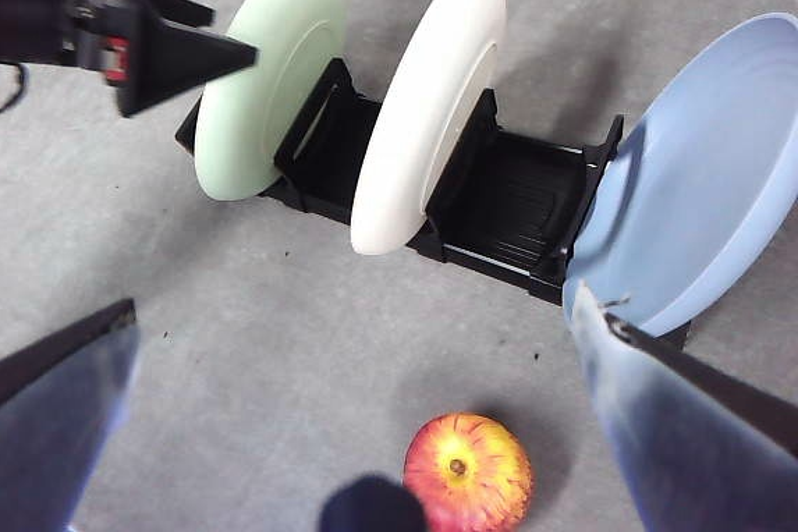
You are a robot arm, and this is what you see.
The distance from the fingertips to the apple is 251 millimetres.
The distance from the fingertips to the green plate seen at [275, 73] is 309 millimetres.
